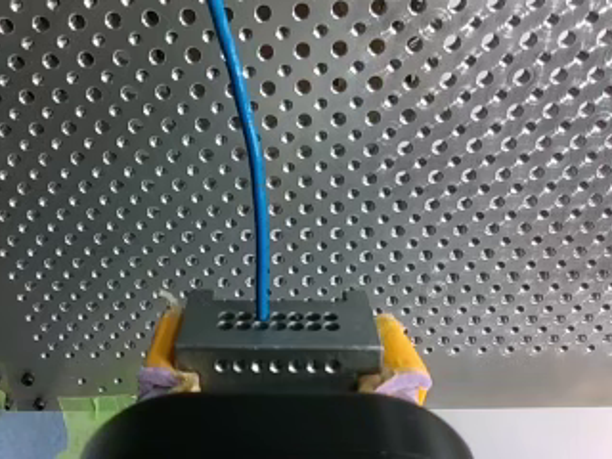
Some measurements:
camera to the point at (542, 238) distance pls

The depth is 39.0 cm.

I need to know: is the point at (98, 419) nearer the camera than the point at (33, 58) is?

no

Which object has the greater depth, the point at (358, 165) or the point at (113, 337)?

That's the point at (113, 337).

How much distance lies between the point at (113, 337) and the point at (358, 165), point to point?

It comes to 23.3 cm.

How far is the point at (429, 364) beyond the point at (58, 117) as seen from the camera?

Looks like 11.9 cm.

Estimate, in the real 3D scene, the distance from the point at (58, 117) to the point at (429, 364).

Straight line: 32.0 cm.

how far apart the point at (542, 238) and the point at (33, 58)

Roughly 33.1 cm.

